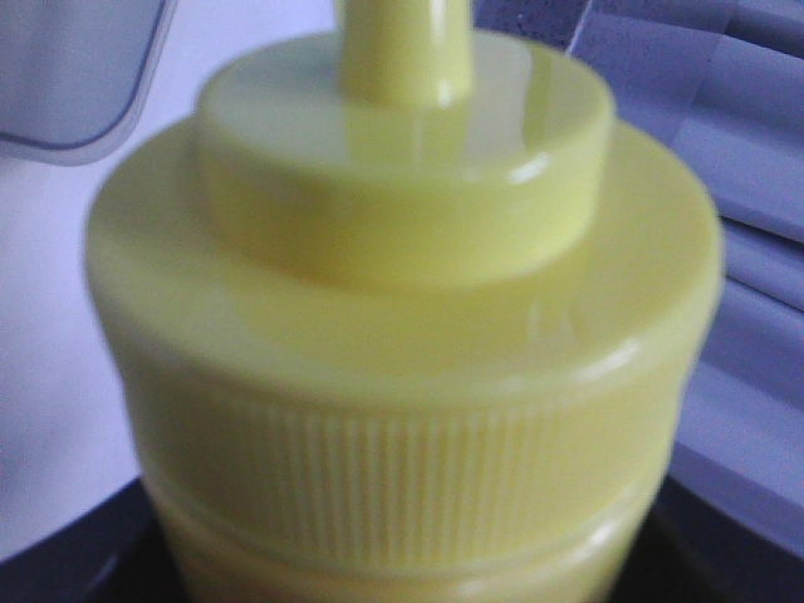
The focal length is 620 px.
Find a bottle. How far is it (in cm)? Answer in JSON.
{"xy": [406, 289], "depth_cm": 6.1}
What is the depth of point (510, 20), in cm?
28.4
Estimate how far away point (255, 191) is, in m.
0.06
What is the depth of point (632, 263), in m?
0.07
